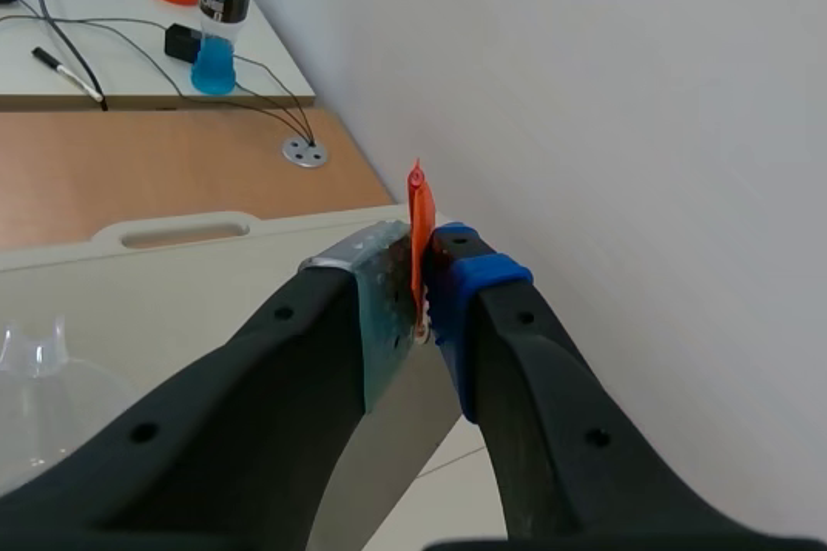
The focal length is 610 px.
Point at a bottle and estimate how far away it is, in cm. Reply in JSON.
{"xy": [222, 5], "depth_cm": 89.1}
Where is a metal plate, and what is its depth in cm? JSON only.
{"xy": [298, 152], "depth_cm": 98.3}
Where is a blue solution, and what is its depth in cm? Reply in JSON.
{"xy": [213, 73], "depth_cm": 98.3}
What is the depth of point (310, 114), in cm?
107.3
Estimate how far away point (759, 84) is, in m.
0.524
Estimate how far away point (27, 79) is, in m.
0.848
